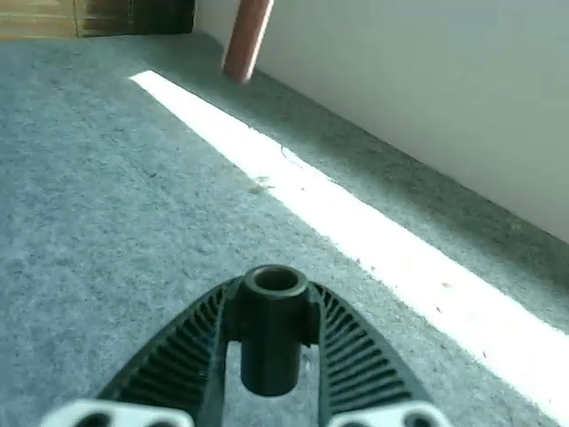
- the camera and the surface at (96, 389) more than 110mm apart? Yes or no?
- yes
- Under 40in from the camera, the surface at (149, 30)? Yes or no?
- yes
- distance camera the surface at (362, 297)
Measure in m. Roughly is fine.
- ~0.30m
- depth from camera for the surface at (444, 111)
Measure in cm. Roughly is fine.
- ~46cm
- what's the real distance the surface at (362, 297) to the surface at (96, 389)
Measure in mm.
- ~182mm
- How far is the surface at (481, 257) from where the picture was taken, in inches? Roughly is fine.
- ~15in
